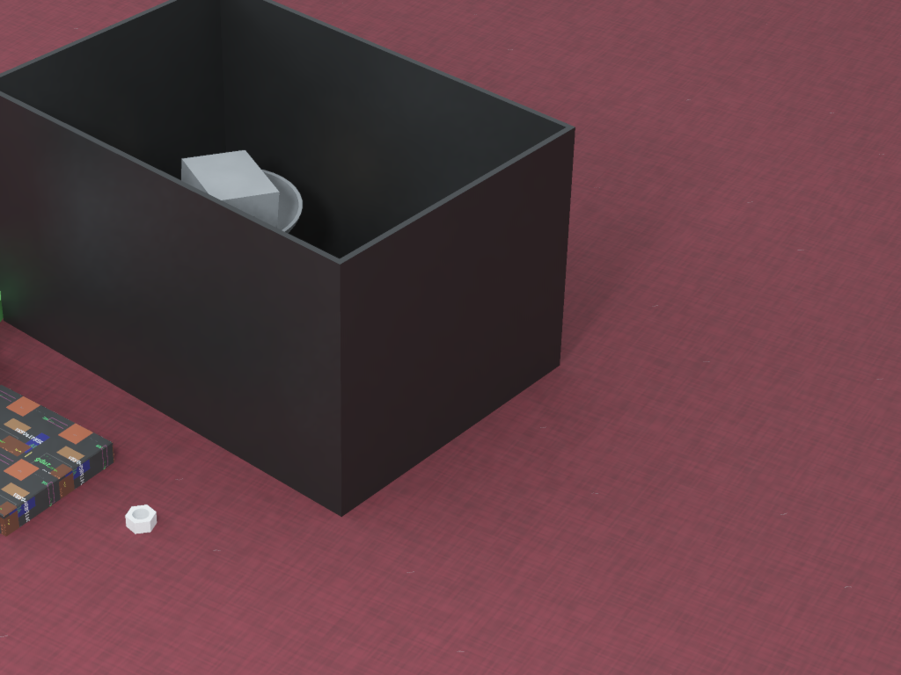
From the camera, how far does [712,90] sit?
2123mm

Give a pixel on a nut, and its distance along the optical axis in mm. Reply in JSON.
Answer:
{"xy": [141, 518], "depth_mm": 1551}

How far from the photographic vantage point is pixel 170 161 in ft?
6.014

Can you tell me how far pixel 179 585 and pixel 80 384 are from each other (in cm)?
25.9

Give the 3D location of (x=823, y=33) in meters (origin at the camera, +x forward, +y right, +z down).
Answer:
(2.233, 0.391, -0.319)

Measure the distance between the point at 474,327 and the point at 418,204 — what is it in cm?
18.4

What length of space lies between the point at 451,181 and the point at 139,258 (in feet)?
0.888

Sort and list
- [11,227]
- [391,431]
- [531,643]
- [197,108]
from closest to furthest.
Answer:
[531,643] → [391,431] → [11,227] → [197,108]

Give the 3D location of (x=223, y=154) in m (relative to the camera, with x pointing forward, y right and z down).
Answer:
(1.705, -0.182, -0.147)

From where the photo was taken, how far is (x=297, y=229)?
1866 millimetres

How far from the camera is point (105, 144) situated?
61.43 inches

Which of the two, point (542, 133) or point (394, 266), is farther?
point (542, 133)

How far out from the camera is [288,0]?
226.7 centimetres

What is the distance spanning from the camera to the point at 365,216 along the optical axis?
5.898 ft

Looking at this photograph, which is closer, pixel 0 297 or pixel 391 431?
pixel 391 431

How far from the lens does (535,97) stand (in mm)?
2100

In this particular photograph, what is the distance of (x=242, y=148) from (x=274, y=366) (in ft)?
1.273

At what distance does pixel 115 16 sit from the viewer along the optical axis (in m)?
2.226
